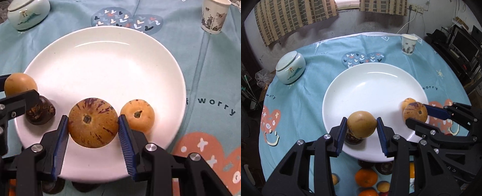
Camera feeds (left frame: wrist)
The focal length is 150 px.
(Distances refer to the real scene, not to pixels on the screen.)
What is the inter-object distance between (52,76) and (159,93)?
7.18 inches

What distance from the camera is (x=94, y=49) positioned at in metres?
0.263

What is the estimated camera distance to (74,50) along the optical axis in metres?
0.263

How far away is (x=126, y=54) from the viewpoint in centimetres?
25.4

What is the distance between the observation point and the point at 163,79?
219mm

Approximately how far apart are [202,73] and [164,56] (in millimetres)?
81

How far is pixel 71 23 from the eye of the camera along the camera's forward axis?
0.326 metres

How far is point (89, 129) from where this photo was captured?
10.7 centimetres

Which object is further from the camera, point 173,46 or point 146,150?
point 173,46

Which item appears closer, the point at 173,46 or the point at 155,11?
the point at 173,46

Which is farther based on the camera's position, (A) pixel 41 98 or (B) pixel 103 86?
(B) pixel 103 86

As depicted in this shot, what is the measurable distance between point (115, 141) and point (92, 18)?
283 millimetres

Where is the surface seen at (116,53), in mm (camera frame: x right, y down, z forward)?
(-5, -78, 258)

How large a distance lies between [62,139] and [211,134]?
0.197 metres

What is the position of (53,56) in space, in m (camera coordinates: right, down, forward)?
(-0.123, -0.075, 0.253)

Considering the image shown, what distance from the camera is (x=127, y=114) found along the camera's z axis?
0.178 metres

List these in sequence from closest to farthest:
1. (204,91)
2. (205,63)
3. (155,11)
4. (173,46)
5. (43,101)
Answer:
(43,101), (204,91), (205,63), (173,46), (155,11)

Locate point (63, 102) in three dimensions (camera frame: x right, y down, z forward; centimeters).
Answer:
(-8.8, 0.9, 22.3)

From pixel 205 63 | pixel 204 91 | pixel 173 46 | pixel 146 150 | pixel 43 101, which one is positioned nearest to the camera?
pixel 146 150

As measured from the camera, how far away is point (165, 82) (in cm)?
21.6

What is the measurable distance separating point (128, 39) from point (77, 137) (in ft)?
0.664

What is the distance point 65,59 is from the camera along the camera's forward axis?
0.852 feet

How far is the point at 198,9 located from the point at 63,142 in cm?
42.0
